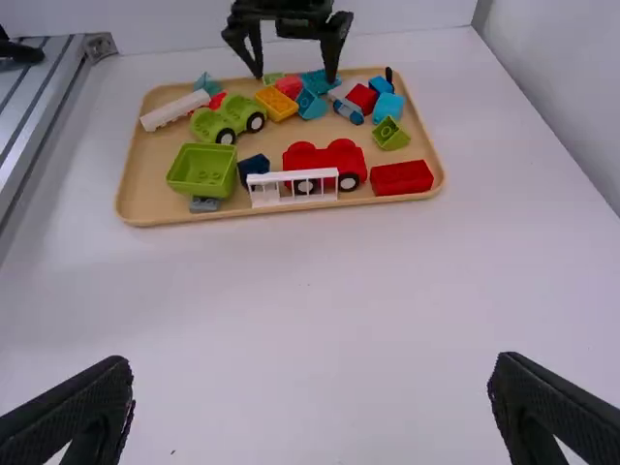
Could you check if the red car at (325,162) is closer to the camera than 86 centimeters?
A) No B) Yes
B

I want to know how far the green car at (227,117) is from the camera.
A) 49.2 centimeters B) 33.0 centimeters
A

Any idea how far the red car at (325,162) is from the green car at (227,117)?
A) 15.5 centimeters B) 47.5 centimeters C) 27.2 centimeters D) 8.9 centimeters
A

How far is the point at (111,385) from where the picture was taken?
A) 8.6 centimeters B) 47.5 centimeters C) 15.2 centimeters D) 26.9 centimeters
A

93 centimeters: is the point at (394,156) farther than that from the camera?
A) Yes B) No
B

